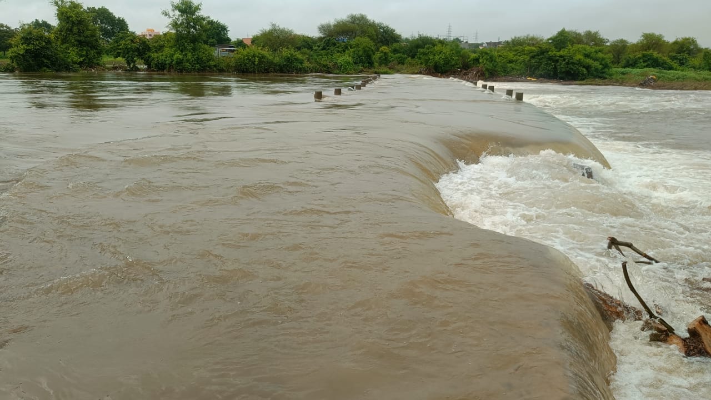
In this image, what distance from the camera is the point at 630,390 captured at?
2633mm

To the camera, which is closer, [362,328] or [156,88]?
[362,328]

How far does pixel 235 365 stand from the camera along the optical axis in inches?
93.6

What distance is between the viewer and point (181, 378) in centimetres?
229

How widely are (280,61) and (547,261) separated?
4584 cm

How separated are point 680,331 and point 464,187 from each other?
353 cm

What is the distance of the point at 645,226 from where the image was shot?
5.50m

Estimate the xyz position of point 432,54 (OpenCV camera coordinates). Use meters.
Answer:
(8.67, -16.38, 52.69)

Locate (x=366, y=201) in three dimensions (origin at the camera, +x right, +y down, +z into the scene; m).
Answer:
(0.12, 0.01, 4.83)

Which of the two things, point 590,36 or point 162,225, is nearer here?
point 162,225

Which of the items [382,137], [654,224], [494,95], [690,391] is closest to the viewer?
[690,391]

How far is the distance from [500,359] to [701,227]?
4.76 metres

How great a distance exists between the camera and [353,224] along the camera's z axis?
4223 millimetres

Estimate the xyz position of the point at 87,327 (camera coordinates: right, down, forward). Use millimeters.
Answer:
(-1528, 727, 2664)

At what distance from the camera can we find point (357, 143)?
7672mm

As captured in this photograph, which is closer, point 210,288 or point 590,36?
point 210,288

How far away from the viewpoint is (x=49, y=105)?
13.2 meters

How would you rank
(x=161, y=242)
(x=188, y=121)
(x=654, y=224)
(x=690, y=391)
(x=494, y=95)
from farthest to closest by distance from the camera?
(x=494, y=95), (x=188, y=121), (x=654, y=224), (x=161, y=242), (x=690, y=391)

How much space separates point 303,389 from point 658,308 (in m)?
2.94

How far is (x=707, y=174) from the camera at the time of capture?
8.72 meters

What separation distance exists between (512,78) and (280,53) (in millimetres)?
24426

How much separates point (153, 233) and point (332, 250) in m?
1.55

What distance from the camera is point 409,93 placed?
20594 millimetres
